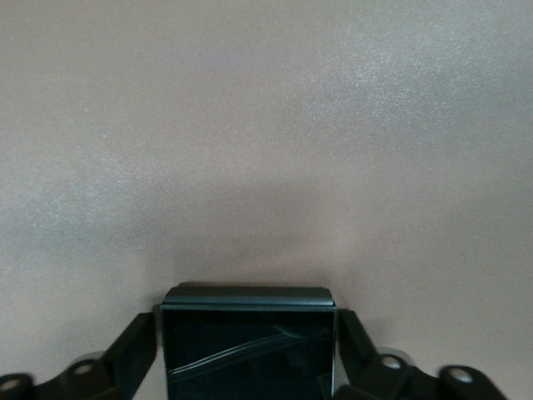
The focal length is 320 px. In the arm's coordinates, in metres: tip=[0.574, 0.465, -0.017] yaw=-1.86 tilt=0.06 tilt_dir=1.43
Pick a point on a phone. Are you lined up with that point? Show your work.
Phone: pixel (246, 346)
Where the gripper would land: (247, 318)
Offset right in the image ≈ 0.004 m
Offset up in the image ≈ 0.005 m (as if seen from straight overhead; perspective puts the point's pixel below the landing spot)
Image right, in the arm's axes = (cos(yaw), sin(yaw)) = (cos(-1.86), sin(-1.86)) = (-0.285, -0.958)
Image up, in the arm's axes = (-sin(yaw), cos(yaw)) = (0.958, -0.285)
Move = offset right × image right + offset up × image up = 0.004 × (-0.285, -0.958) + 0.005 × (0.958, -0.285) = (0.004, -0.005) m
Target = tip + move = (0.574, 0.465) + (0.004, -0.005) = (0.578, 0.460) m
Distance to move = √(0.004² + (-0.005)²) = 0.006 m
Lined up (within 0.02 m)? 0.006 < 0.02, so yes
